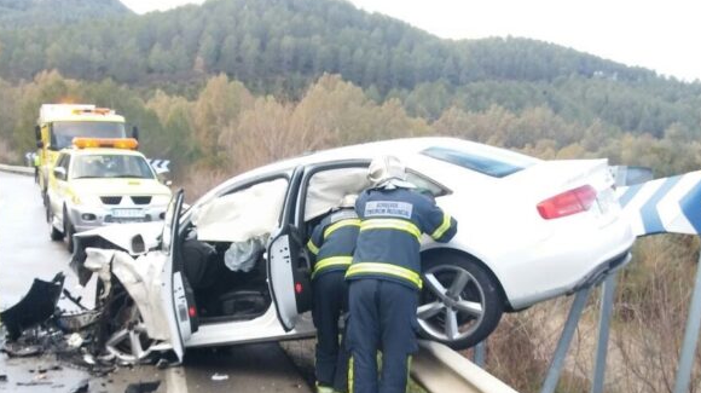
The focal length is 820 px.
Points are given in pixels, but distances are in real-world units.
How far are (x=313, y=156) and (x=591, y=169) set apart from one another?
2.05 m

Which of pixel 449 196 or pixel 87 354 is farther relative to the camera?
pixel 87 354

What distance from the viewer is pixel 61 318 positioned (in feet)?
24.2

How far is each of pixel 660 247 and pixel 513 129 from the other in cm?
6951

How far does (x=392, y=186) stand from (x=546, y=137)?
72192 mm

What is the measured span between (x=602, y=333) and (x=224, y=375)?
2924mm

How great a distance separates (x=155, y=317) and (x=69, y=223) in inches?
317

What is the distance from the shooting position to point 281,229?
5.81m

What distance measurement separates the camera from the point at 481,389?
4464mm

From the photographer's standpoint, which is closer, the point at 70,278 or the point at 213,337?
the point at 213,337

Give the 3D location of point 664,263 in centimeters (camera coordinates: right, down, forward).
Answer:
(239, 51, 631)

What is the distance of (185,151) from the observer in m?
40.0

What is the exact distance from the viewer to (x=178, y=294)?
19.6 feet

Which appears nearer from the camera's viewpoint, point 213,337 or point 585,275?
point 585,275

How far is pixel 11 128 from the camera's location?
54254 millimetres

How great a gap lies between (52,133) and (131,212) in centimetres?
726

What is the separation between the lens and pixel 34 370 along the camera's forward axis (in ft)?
21.4

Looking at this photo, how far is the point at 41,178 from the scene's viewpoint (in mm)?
21496

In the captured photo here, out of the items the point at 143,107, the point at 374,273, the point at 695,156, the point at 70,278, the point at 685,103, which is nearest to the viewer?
the point at 374,273

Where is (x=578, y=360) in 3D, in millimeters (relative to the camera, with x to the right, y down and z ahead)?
(1893, 1366, 6875)

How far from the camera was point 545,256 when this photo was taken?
5.24m

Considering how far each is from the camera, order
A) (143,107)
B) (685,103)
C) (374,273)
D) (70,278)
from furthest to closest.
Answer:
(685,103) > (143,107) > (70,278) > (374,273)

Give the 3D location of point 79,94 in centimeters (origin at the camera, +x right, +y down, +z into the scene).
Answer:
(-1768, -662, 5314)
